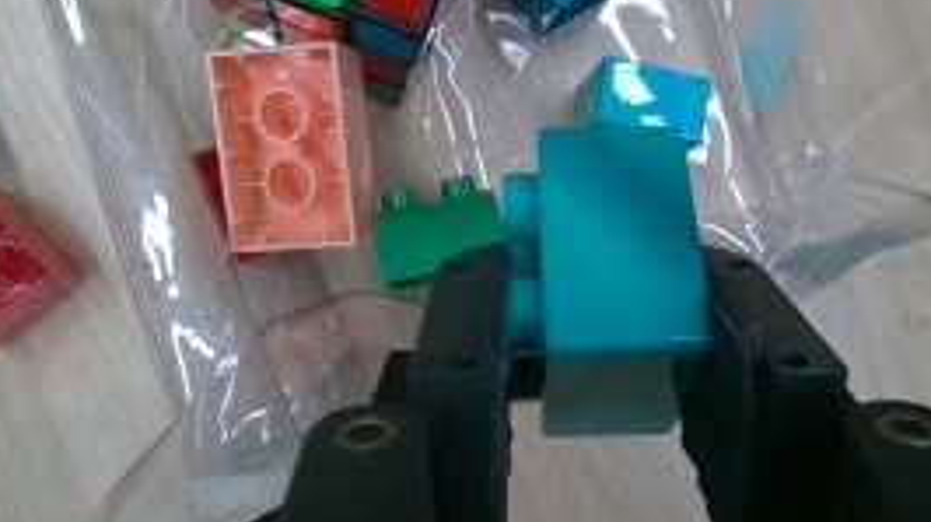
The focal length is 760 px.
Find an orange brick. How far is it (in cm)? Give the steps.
Location: (288, 152)
Endpoints: (282, 48), (300, 247)
Apparent size = √((300 - 282)² + (247 - 48)²) = 200 px
Actual size ≈ 4.8 cm
Depth = focal length · actual size / apparent size = 760 · 4.8 / 200 = 18.2 cm
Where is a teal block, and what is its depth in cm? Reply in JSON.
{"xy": [607, 264], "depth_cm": 9.4}
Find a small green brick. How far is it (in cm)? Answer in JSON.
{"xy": [435, 236], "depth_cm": 18.5}
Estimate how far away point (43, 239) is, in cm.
20.1
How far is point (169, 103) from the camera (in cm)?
21.7
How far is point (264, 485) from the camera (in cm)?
20.2
